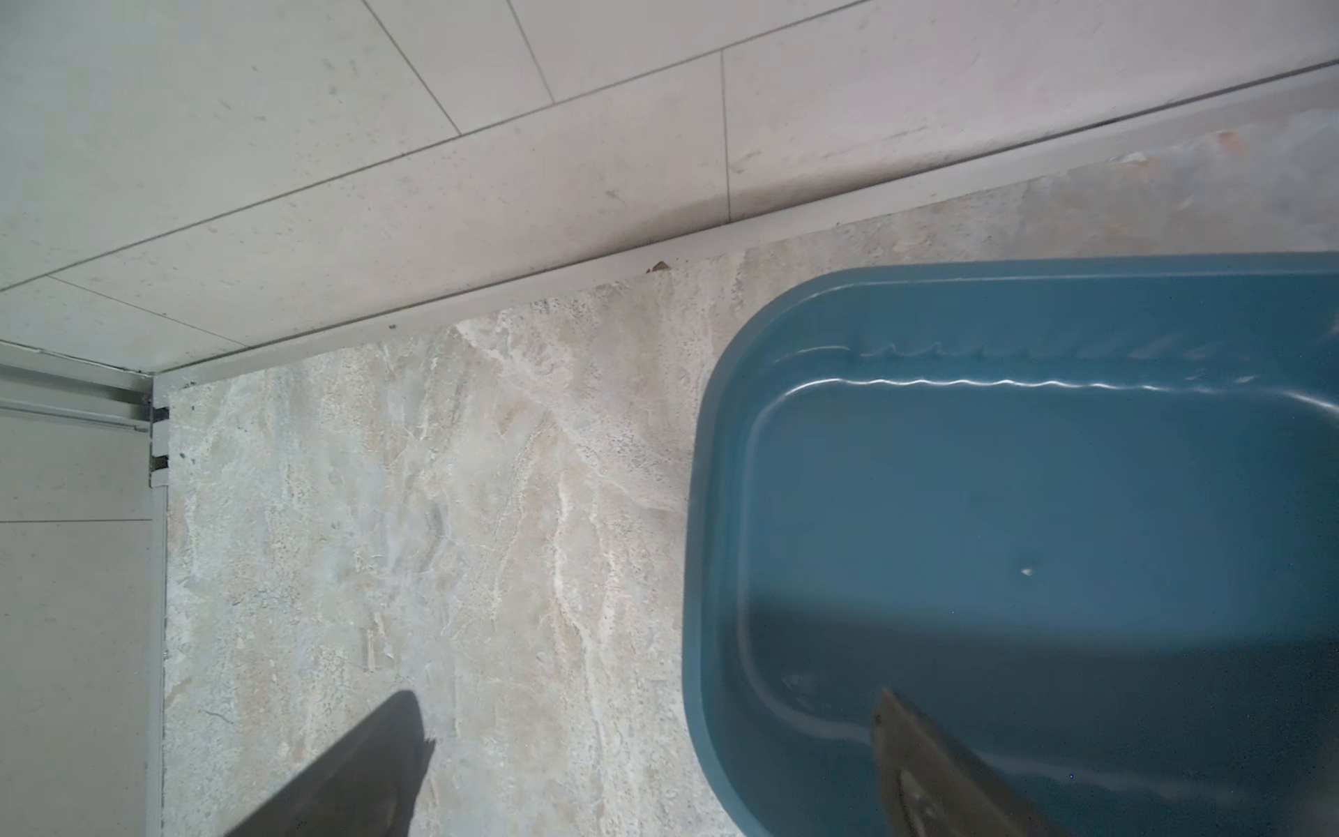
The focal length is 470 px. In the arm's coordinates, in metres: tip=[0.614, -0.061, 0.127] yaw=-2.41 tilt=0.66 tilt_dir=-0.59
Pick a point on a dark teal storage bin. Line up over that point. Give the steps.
Dark teal storage bin: at (1015, 501)
Going straight down, the gripper lands at: (705, 599)
Gap right in the image ≈ 0.119 m
Gap up in the image ≈ 0.037 m
Image right, in the arm's axes = (cos(yaw), sin(yaw)) = (cos(-2.41), sin(-2.41)) = (-0.744, -0.668)
Image up, in the arm's axes = (-sin(yaw), cos(yaw)) = (0.668, -0.744)
Move = gap right · image right + gap up · image up = 0.119 · (-0.744, -0.668) + 0.037 · (0.668, -0.744) = (-0.064, -0.107) m
Goal = tip + move = (0.614, -0.061) + (-0.064, -0.107) = (0.550, -0.168) m
Distance to move = √((-0.064)² + (-0.107)²) = 0.125 m
Lined up before the move (within 0.02 m)? 0.125 ≥ 0.02, so no
